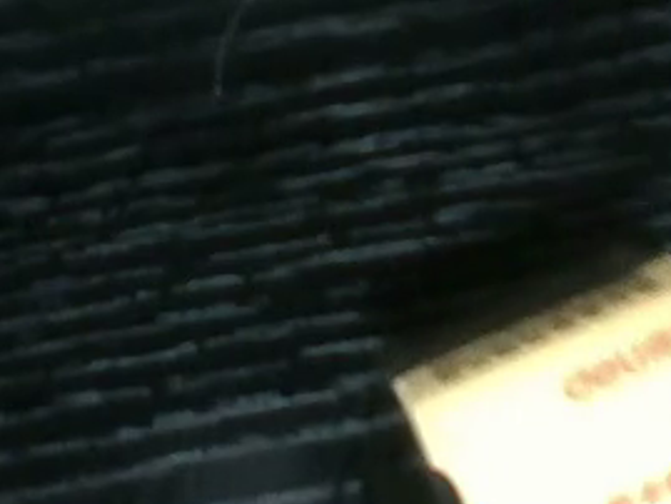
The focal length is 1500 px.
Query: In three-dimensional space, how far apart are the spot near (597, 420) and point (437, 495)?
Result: I'd say 4.2 centimetres.
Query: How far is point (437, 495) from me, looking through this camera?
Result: About 10.7 centimetres.
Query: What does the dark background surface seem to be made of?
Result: It looks like a ribbed or woven fabric, though the blur makes it hard to be certain.
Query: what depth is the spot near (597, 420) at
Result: Roughly 14.5 centimetres from the viewpoint.
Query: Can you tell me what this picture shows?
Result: It is a blurry close-up of a dark, ridged surface with part of a bright, pale, straight-edged object bearing faint reddish markings in the lower right corner.
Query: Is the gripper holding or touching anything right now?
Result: No gripper fingers can be clearly made out, so I can't tell whether it is holding or touching anything.
